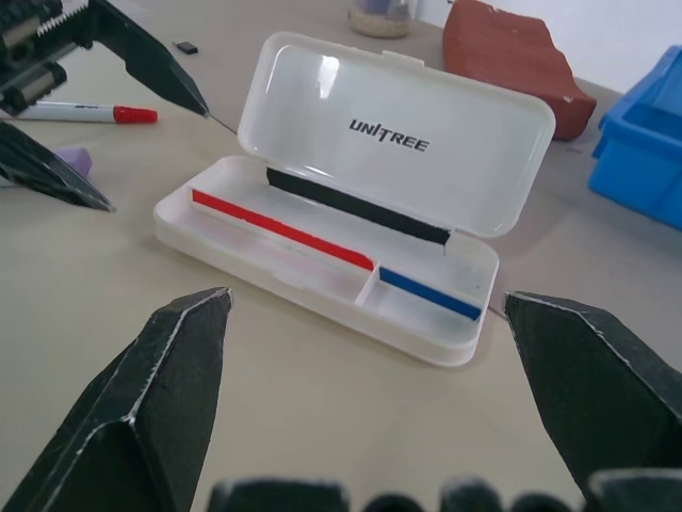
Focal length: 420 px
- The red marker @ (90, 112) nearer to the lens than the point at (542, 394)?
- No
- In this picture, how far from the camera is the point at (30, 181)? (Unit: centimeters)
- Its depth is about 18.8 cm.
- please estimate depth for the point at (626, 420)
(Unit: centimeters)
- Estimated at 6.3 cm.
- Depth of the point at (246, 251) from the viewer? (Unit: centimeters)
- About 25.5 cm from the camera.
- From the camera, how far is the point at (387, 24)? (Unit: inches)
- I'd estimate 21.9 in.
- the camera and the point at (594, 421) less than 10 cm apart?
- Yes
